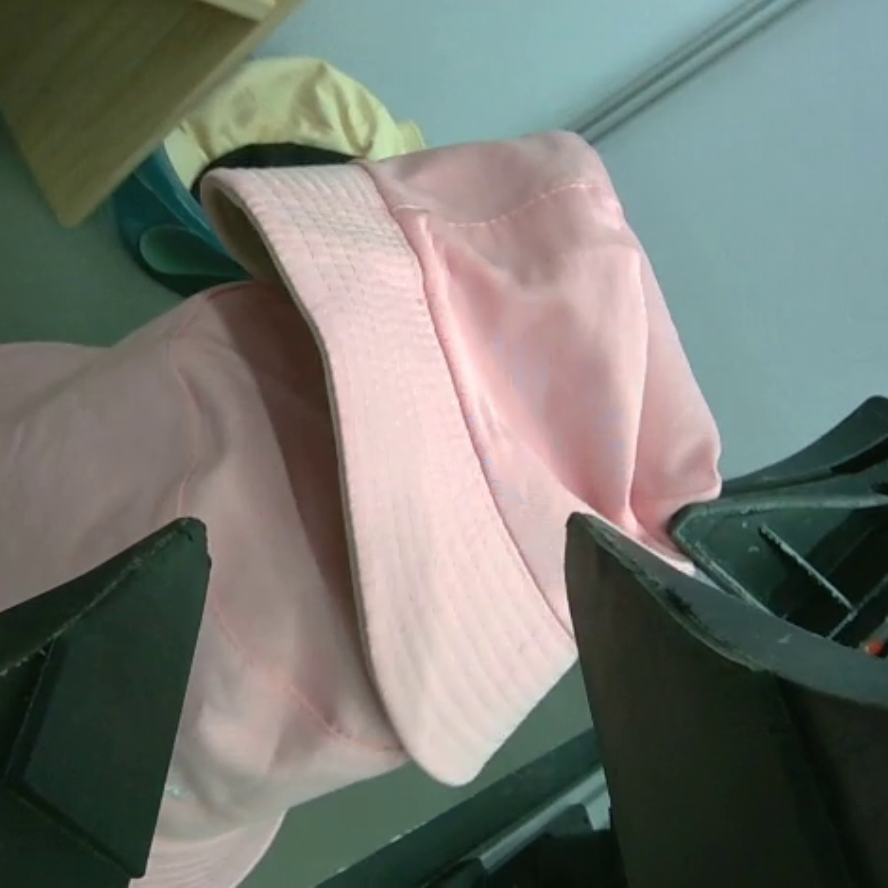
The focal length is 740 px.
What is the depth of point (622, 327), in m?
0.233
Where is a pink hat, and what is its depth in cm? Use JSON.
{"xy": [388, 426], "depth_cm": 19.0}
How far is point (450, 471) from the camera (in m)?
0.209
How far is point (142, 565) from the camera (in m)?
0.113
